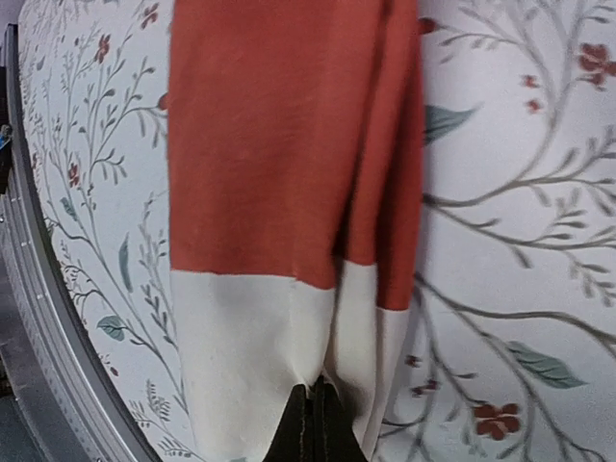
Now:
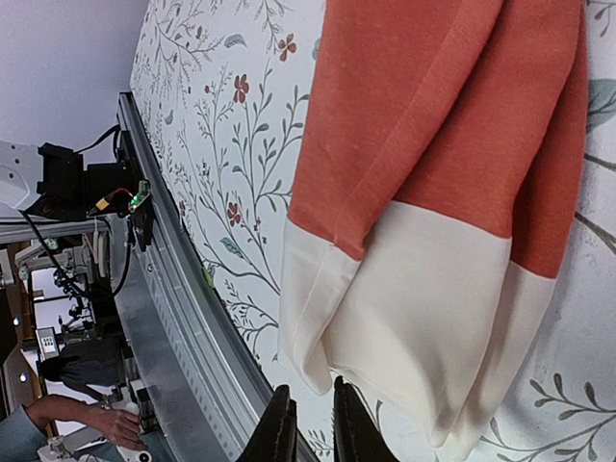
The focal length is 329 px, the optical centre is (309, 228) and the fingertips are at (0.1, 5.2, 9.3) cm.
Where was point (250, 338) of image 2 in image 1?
[79, 302]
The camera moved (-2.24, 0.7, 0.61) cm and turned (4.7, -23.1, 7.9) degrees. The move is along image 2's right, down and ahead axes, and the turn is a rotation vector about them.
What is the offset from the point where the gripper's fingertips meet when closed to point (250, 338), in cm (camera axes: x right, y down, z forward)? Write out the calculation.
Same point in image 1: (79, 302)
Lens distortion: too large to triangulate
Estimated depth: about 20.4 cm
Right of the camera: about -3.8 cm
Down from the camera: about 7.1 cm
From the fingertips = (right, down, depth) - fingertips = (-3.8, 7.1, 20.4) - (0.1, 5.2, 9.3) = (-3.9, 1.9, 11.1) cm
Between the fingers? no
